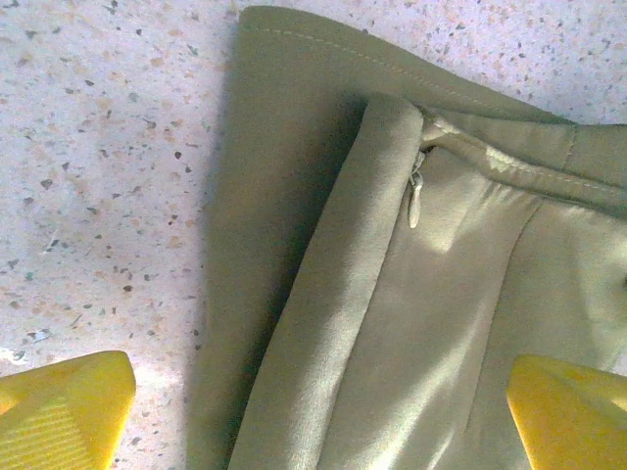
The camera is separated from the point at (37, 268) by 0.110 meters.
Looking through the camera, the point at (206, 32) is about 0.113 meters away.
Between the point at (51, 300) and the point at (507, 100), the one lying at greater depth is the point at (507, 100).
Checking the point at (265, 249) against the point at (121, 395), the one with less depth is the point at (121, 395).
